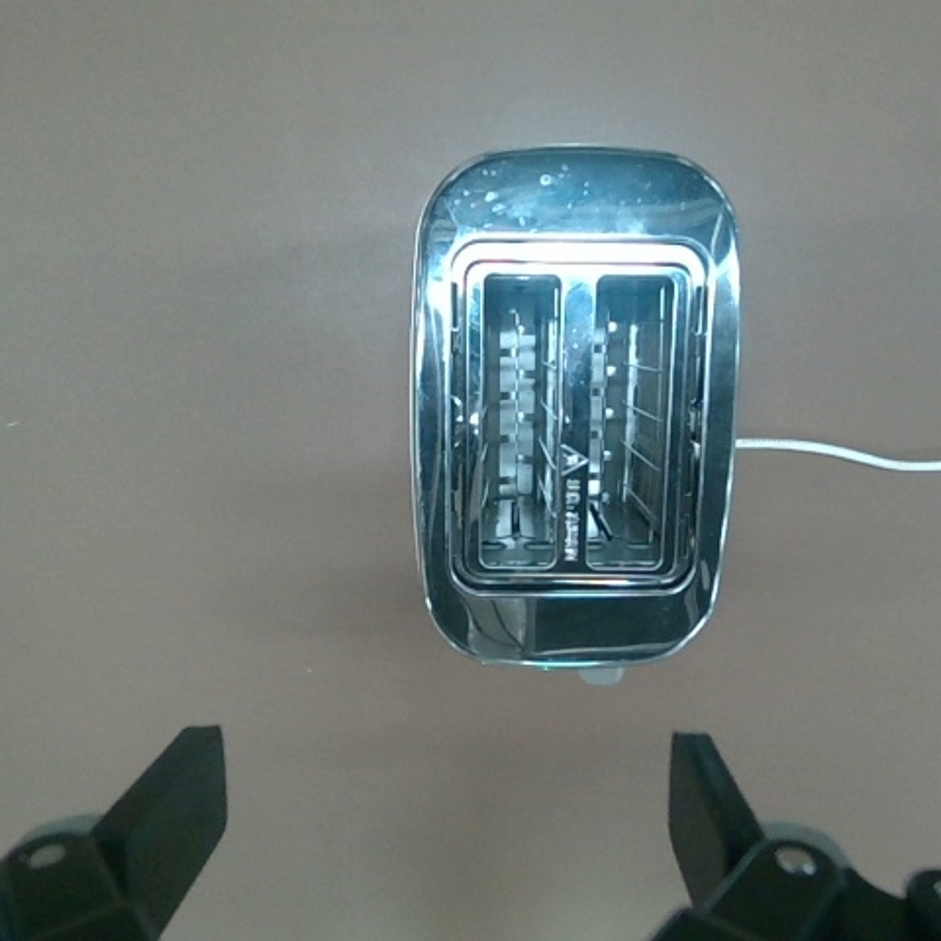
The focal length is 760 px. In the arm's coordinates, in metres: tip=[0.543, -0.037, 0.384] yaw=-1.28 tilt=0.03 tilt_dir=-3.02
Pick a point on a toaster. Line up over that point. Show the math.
Toaster: pixel (573, 459)
Spot straight below the gripper: (480, 534)
Offset right in the picture ~ 0.045 m
Offset up in the picture ~ 0.037 m
Picture right, in the arm's axes = (cos(yaw), sin(yaw)) = (cos(-1.28), sin(-1.28)) = (0.287, -0.958)
Picture up, in the arm's axes = (-sin(yaw), cos(yaw)) = (0.958, 0.287)
Move = offset right * picture right + offset up * picture up = 0.045 * (0.287, -0.958) + 0.037 * (0.958, 0.287) = (0.048, -0.032) m
Target = tip + move = (0.543, -0.037) + (0.048, -0.032) = (0.591, -0.069) m
Length of the move = sqrt(0.048**2 + (-0.032)**2) = 0.058 m
Lined up before moving (within 0.02 m)? 0.058 >= 0.02, so no
